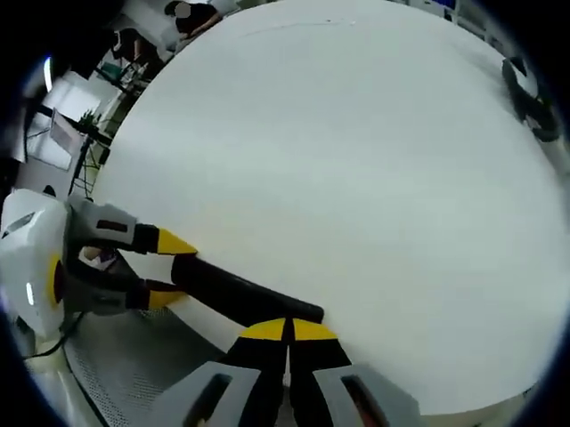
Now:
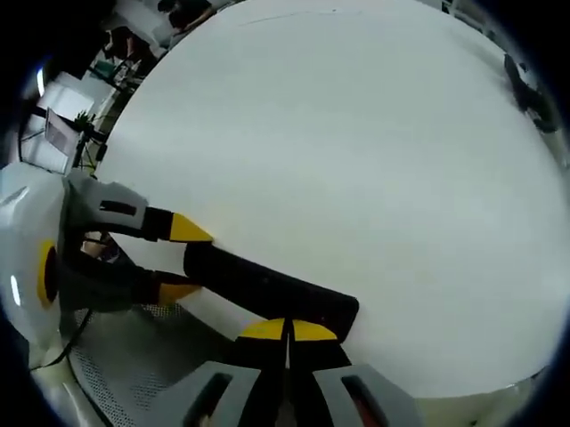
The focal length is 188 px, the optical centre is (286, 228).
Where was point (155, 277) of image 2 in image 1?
[146, 285]
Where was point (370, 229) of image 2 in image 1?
[342, 249]
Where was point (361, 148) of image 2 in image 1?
[339, 167]
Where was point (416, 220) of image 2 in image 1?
[391, 241]
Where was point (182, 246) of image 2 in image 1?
[170, 258]
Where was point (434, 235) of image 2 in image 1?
[410, 257]
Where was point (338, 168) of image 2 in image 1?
[315, 188]
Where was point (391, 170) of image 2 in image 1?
[369, 190]
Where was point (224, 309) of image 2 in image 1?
[207, 315]
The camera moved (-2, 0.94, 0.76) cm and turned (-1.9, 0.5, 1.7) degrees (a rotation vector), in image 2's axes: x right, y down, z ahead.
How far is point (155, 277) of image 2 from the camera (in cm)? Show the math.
Same point in image 1: (146, 285)
Lens distortion: too large to triangulate
Depth by eye ≈ 12.1 cm
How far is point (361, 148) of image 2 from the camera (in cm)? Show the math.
Same point in image 1: (339, 167)
Lens distortion: too large to triangulate
Depth by eye ≈ 13.4 cm
